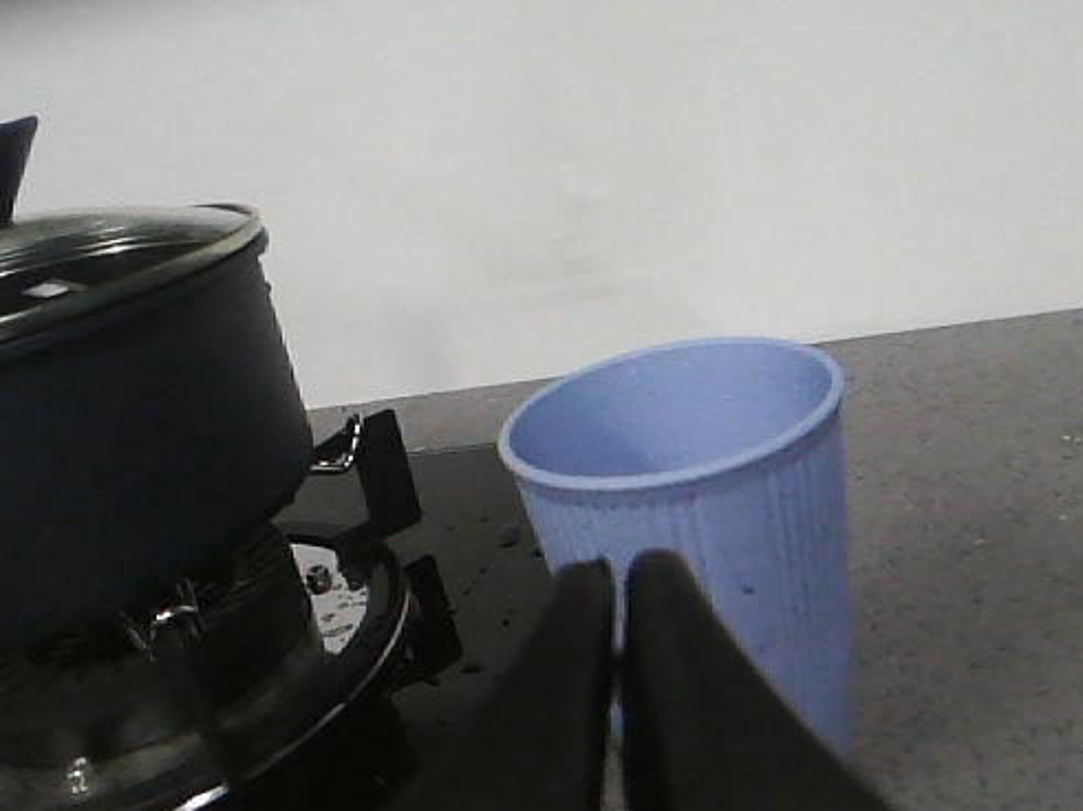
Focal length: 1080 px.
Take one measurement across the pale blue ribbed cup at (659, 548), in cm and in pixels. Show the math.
True size ≈ 7.0 cm
Edges: (544, 552), (848, 543)
Size in the image = √((848 - 544)² + (552 - 543)²) = 304 px
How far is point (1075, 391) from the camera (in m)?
0.462
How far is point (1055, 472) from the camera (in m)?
0.400
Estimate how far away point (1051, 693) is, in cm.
28.9
